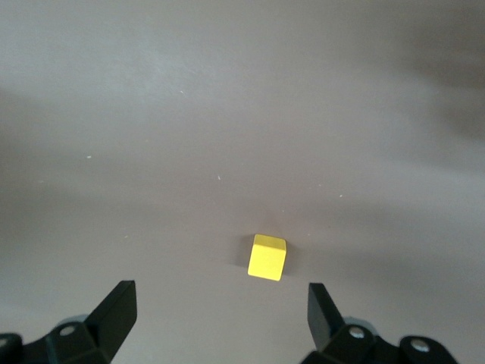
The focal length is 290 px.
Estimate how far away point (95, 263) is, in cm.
51.9
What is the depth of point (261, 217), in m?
0.47
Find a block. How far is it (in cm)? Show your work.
Pixel: (268, 253)
Opposite edges: (263, 277), (272, 236)
Span in pixels = √((272 - 263)² + (277 - 236)²) = 42 px
True span ≈ 6.3 cm
Depth = focal length × true span / span in pixels = 290 × 6.3 / 42 = 43.5 cm
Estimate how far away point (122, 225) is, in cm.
50.0
